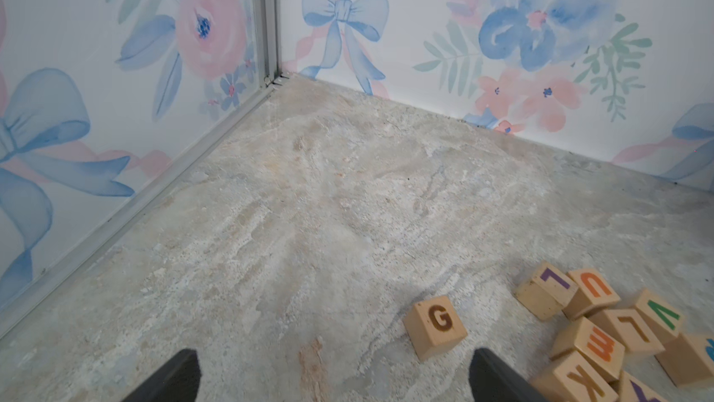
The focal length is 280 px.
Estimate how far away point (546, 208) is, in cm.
34.4
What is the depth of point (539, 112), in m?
0.44
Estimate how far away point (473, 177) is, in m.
0.37
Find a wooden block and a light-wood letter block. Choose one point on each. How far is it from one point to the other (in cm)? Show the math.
Wooden block: at (436, 331), depth ≈ 20.0 cm
Light-wood letter block: at (546, 293), depth ≈ 23.0 cm
Difference across the image ≈ 10.1 cm
Depth difference = 23.0 - 20.0 = 3.0 cm
Total distance = sqrt(difference across the image^2 + depth difference^2) = sqrt(10.1^2 + 3.0^2) = 10.5 cm
